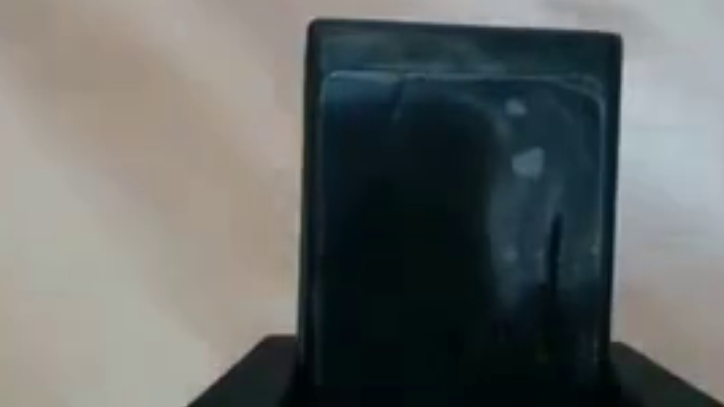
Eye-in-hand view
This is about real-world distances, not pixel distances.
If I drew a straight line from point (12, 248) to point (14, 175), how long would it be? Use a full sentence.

The direct distance between point (12, 248) and point (14, 175) works out to 1.7 centimeters.

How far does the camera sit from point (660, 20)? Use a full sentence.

The estimated depth of point (660, 20) from the camera is 17.3 centimeters.

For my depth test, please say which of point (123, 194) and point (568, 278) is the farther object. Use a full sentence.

Checking point (123, 194) against point (568, 278), the farther from the camera turns out to be point (123, 194).

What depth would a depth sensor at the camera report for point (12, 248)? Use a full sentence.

Along the camera's viewing axis, point (12, 248) is 19.9 centimeters out.

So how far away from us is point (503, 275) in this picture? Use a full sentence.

The depth of point (503, 275) is 9.5 centimeters.

